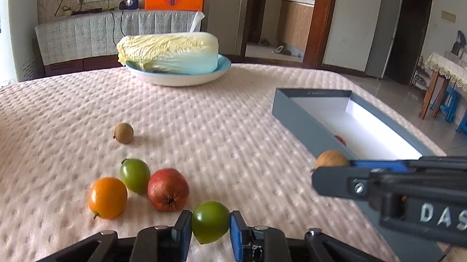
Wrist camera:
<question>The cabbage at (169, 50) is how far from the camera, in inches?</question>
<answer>About 15.7 inches from the camera.</answer>
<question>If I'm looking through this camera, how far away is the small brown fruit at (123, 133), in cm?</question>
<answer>Close to 25.7 centimeters.</answer>
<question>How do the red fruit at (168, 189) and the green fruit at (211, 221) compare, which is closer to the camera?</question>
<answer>The green fruit, I think.</answer>
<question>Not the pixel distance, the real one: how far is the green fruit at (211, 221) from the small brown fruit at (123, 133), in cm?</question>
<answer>~16.3 centimeters</answer>
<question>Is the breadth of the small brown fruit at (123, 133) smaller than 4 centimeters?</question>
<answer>Yes.</answer>
